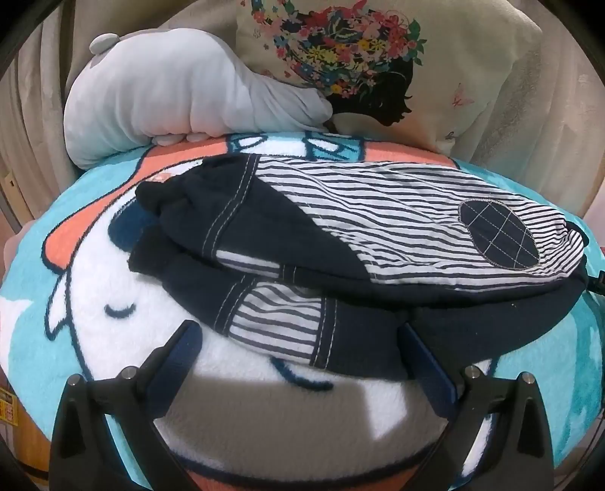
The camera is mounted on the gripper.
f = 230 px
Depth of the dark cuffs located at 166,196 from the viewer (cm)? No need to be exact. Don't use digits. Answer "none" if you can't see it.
Fourteen centimetres.
